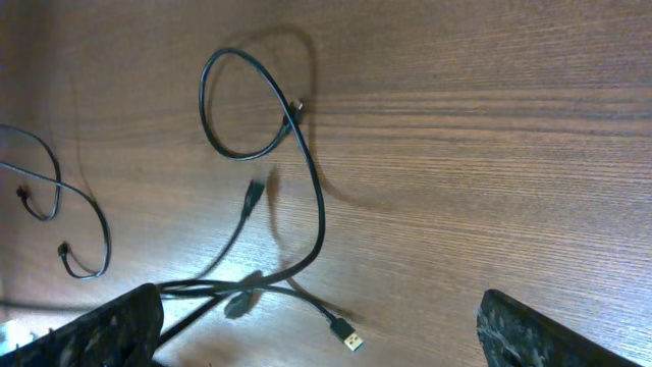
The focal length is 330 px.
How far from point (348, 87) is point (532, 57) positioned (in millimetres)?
136

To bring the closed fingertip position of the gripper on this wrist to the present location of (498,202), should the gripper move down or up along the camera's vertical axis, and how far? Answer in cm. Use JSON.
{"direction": "up", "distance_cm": 2.1}

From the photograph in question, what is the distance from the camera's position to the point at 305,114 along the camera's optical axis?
0.311 m

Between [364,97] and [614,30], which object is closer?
[614,30]

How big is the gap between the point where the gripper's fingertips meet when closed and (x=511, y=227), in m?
0.193

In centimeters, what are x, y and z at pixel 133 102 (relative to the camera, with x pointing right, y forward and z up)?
(-25.5, 44.3, 10.9)

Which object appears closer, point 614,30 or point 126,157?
point 614,30

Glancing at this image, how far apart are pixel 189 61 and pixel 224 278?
0.256m

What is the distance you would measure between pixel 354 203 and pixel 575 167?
0.161m

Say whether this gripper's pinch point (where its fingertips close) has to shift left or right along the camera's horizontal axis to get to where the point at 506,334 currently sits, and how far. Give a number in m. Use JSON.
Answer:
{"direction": "right", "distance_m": 0.045}

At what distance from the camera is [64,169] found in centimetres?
55.3

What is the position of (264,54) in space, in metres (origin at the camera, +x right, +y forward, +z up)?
(-0.059, 0.329, 0.128)

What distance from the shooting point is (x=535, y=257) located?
0.228 metres

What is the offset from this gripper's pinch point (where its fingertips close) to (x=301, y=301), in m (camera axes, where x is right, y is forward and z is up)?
(-0.022, 0.236, -0.083)

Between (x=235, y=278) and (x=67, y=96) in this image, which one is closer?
(x=235, y=278)

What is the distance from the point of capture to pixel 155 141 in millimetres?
426

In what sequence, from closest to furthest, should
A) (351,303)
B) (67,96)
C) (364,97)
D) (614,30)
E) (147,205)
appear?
(614,30) → (364,97) → (351,303) → (147,205) → (67,96)

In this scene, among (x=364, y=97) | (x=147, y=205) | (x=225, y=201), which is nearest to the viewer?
(x=364, y=97)

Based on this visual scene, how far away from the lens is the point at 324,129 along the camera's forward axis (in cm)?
30.2

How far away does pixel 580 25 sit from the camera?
0.206 metres

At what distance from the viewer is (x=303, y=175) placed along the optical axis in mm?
317

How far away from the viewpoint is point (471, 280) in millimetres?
250

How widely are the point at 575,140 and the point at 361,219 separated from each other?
0.535 feet

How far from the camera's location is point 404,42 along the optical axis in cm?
26.0

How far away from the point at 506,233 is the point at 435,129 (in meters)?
0.091

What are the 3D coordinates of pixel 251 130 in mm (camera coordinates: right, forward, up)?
(-75, 345, 54)

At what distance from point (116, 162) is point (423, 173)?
1.421ft
